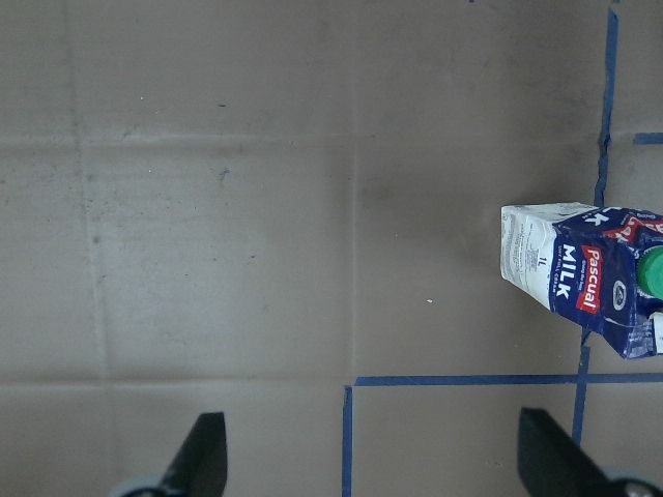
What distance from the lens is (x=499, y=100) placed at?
17.20 inches

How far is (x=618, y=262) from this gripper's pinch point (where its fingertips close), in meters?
0.207

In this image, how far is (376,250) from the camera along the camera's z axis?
1.509ft

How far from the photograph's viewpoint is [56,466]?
49.6cm

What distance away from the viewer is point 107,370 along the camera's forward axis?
478 millimetres

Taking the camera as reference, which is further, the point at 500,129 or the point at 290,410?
the point at 290,410

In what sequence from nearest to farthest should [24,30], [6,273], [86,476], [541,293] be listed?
[541,293], [24,30], [6,273], [86,476]

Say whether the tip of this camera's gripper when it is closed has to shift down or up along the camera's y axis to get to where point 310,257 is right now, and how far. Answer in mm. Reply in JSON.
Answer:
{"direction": "up", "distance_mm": 49}

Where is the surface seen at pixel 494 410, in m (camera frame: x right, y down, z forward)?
(0.161, 0.170, 0.491)

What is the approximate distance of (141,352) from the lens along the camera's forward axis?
18.70 inches

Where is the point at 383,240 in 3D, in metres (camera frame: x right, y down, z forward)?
(0.044, -0.004, 0.459)

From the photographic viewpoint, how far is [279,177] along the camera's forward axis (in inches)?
17.59

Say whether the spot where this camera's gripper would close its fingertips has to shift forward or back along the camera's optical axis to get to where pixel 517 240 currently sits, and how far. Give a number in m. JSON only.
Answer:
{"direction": "forward", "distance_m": 0.251}

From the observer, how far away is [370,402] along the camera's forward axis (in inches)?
19.18

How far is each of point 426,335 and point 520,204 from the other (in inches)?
6.15

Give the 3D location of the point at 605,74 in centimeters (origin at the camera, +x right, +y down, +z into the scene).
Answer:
(24.3, -15.6, 43.4)

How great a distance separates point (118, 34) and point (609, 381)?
22.70 inches

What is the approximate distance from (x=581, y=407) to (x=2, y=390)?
590 mm

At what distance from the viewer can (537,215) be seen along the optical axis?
38.5 centimetres

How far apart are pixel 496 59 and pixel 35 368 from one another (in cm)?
53.3

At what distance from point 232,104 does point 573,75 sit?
0.311m

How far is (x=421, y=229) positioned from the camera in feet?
1.499

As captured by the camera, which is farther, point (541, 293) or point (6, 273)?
point (6, 273)

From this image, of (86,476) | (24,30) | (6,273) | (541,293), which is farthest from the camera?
(86,476)

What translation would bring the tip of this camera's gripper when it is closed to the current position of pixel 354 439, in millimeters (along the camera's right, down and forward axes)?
(7, 141, 335)

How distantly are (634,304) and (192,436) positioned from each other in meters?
0.253

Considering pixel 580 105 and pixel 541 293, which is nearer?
pixel 541 293
